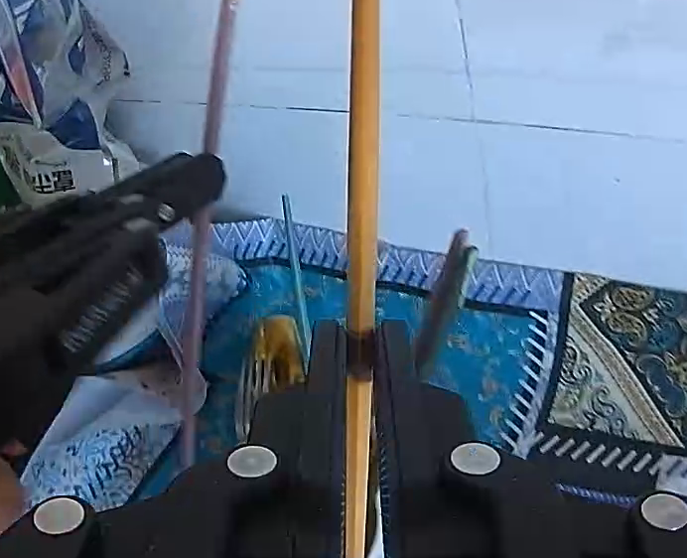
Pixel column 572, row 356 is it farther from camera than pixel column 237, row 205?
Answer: No.
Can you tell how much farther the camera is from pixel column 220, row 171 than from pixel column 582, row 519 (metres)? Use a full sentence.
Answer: Relative to the camera, pixel column 220, row 171 is deeper than pixel column 582, row 519 by 0.146 m.
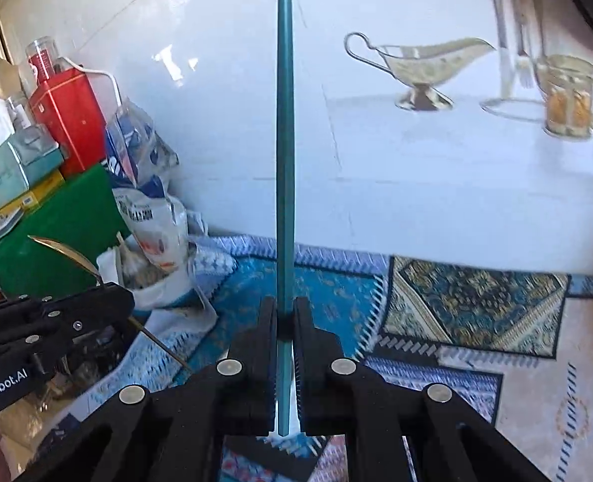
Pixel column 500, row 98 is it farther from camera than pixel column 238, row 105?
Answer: No.
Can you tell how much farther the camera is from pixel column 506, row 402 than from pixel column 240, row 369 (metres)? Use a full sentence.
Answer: Relative to the camera, pixel column 506, row 402 is deeper than pixel column 240, row 369 by 0.172 m.
